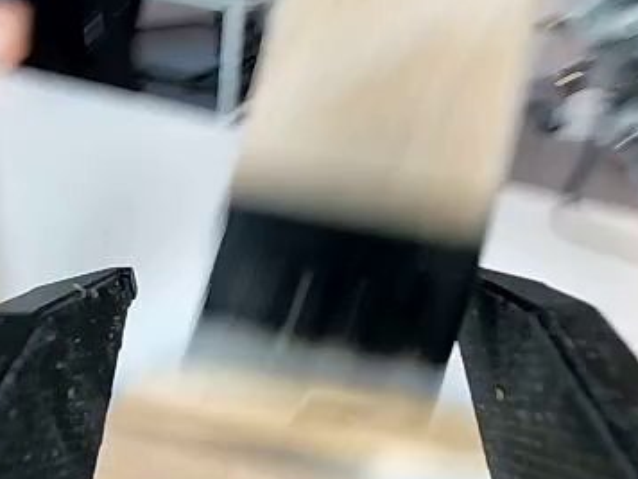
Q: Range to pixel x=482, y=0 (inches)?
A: I'd say 3.8 in.
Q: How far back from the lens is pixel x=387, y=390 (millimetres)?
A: About 94 mm from the camera.
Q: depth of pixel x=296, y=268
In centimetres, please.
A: 9.5 cm, roughly.
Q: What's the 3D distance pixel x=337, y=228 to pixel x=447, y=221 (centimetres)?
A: Close to 1.8 cm.
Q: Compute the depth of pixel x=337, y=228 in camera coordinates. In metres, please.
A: 0.094 m from the camera.
